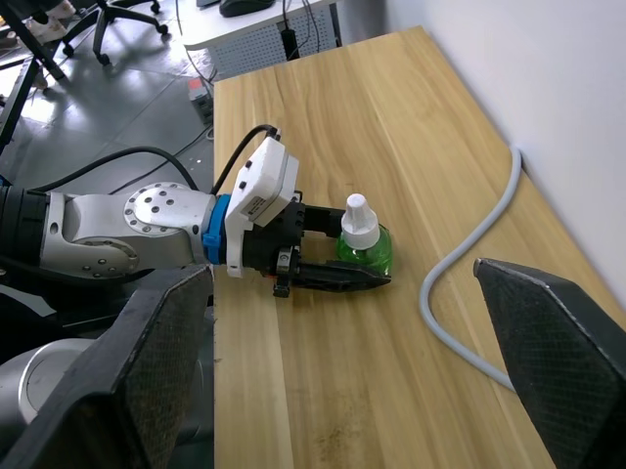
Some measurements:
Input: Which of the spot at [529, 220] and the spot at [518, 315] is the camera farther from?
Output: spot at [529, 220]
Input: Which sits in front relative to the camera, the spot at [563, 374] or the spot at [591, 157]?
Output: spot at [563, 374]
Input: What's the distance to the spot at [258, 426] from the camera position (m)? Roughly is fine. Digits only.
Output: 0.27
Input: Give the depth of the spot at [313, 148] relative to the camera. I need it in m. Roughly is fine. Digits only.
Output: 0.41
Input: Looking at this photo, what's the depth of the spot at [195, 355] (m)? Roughly is fine. Digits only.
Output: 0.09
Input: Distance of the spot at [529, 220] relative to the spot at [313, 148] (m)? Roughly is fine. Digits only.
Output: 0.22
Input: Not the pixel distance, the real one: how far is the spot at [195, 355] from the spot at [563, 374] (m)? Roughly is fine. Digits only.
Output: 0.07
